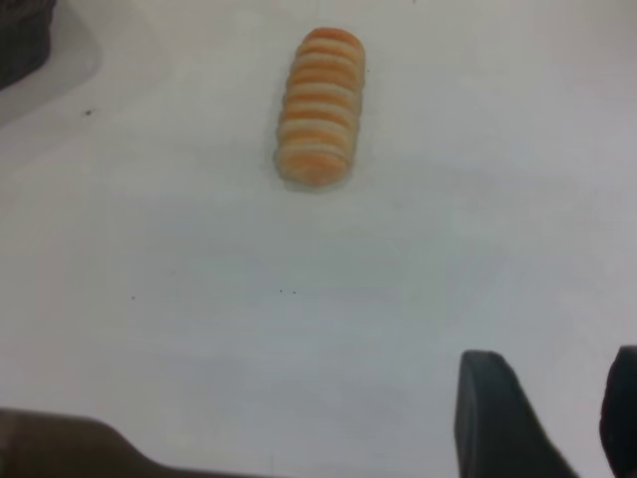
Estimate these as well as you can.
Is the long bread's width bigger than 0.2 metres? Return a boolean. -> false
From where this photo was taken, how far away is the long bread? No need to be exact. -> about 0.47 metres
